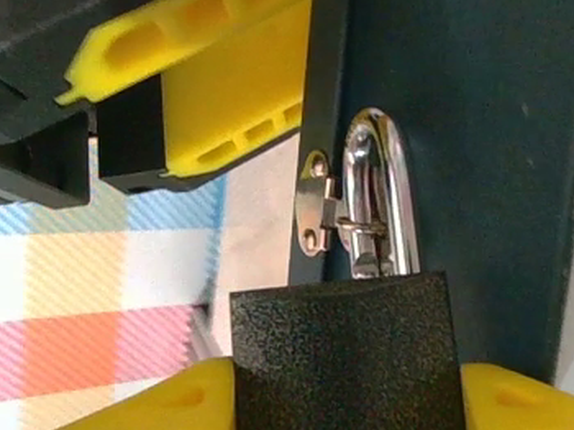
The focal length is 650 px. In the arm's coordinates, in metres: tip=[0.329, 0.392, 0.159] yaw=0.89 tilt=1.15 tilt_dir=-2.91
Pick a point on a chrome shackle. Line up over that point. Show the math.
Chrome shackle: pixel (392, 191)
Spot straight below the gripper: (353, 399)
Error right in the picture ≈ -0.006 m (measured parallel to the ground, though from here the point appears right of the landing spot)
Error up in the picture ≈ 0.031 m
Picture right, in the arm's axes = (cos(yaw), sin(yaw)) = (cos(0.89), sin(0.89)) = (0.629, 0.777)
Picture up, in the arm's axes = (-sin(yaw), cos(yaw)) = (-0.777, 0.629)
Move = error right * picture right + error up * picture up = -0.006 * (0.629, 0.777) + 0.031 * (-0.777, 0.629) = (-0.028, 0.015) m
Goal = tip + move = (0.329, 0.392) + (-0.028, 0.015) = (0.301, 0.407) m
Length of the move = sqrt((-0.028)^2 + 0.015^2) = 0.032 m
Lined up already (within 0.02 m)? 0.032 >= 0.02, so no
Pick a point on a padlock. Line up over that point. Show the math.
Padlock: pixel (343, 391)
Spot straight below the gripper: (353, 399)
Error right in the picture ≈ 0.007 m
Error up in the picture ≈ 0.003 m
Picture right, in the arm's axes = (cos(yaw), sin(yaw)) = (cos(0.89), sin(0.89)) = (0.629, 0.777)
Picture up, in the arm's axes = (-sin(yaw), cos(yaw)) = (-0.777, 0.629)
Move = error right * picture right + error up * picture up = 0.007 * (0.629, 0.777) + 0.003 * (-0.777, 0.629) = (0.002, 0.007) m
Goal = tip + move = (0.329, 0.392) + (0.002, 0.007) = (0.331, 0.399) m
Length of the move = sqrt(0.002^2 + 0.007^2) = 0.007 m
Lined up already (within 0.02 m)? 0.007 < 0.02, so yes
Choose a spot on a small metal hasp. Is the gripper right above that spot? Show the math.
Small metal hasp: pixel (315, 205)
Spot straight below the gripper: (353, 399)
Error right in the picture ≈ -0.025 m
Error up in the picture ≈ 0.030 m
Picture right, in the arm's axes = (cos(yaw), sin(yaw)) = (cos(0.89), sin(0.89)) = (0.629, 0.777)
Picture up, in the arm's axes = (-sin(yaw), cos(yaw)) = (-0.777, 0.629)
Move = error right * picture right + error up * picture up = -0.025 * (0.629, 0.777) + 0.030 * (-0.777, 0.629) = (-0.039, -0.001) m
Goal = tip + move = (0.329, 0.392) + (-0.039, -0.001) = (0.290, 0.391) m
Length of the move = sqrt((-0.039)^2 + (-0.001)^2) = 0.039 m
Lined up (within 0.02 m)? 0.039 >= 0.02, so no
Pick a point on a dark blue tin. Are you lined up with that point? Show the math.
Dark blue tin: pixel (499, 56)
Spot straight below the gripper: (353, 399)
Error right in the picture ≈ 0.014 m
Error up in the picture ≈ 0.050 m
Picture right, in the arm's axes = (cos(yaw), sin(yaw)) = (cos(0.89), sin(0.89)) = (0.629, 0.777)
Picture up, in the arm's axes = (-sin(yaw), cos(yaw)) = (-0.777, 0.629)
Move = error right * picture right + error up * picture up = 0.014 * (0.629, 0.777) + 0.050 * (-0.777, 0.629) = (-0.030, 0.042) m
Goal = tip + move = (0.329, 0.392) + (-0.030, 0.042) = (0.299, 0.434) m
Length of the move = sqrt((-0.030)^2 + 0.042^2) = 0.052 m
Lined up (within 0.02 m)? 0.052 >= 0.02, so no
